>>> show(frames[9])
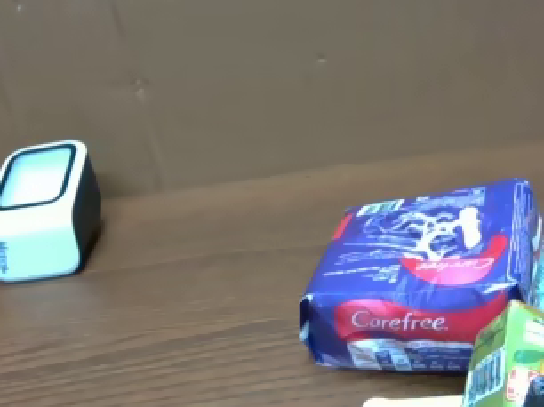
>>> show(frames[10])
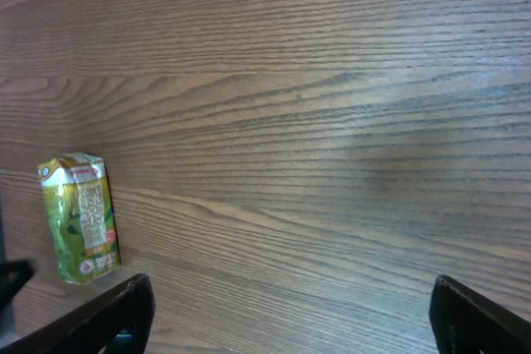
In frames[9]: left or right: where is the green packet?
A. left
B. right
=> B
